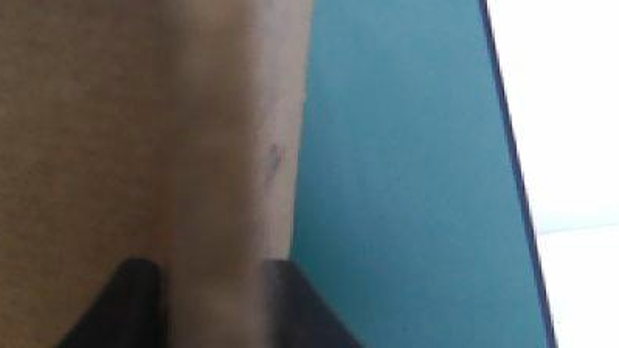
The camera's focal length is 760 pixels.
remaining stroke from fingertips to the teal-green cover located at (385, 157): 10.3 cm
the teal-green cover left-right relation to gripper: Right
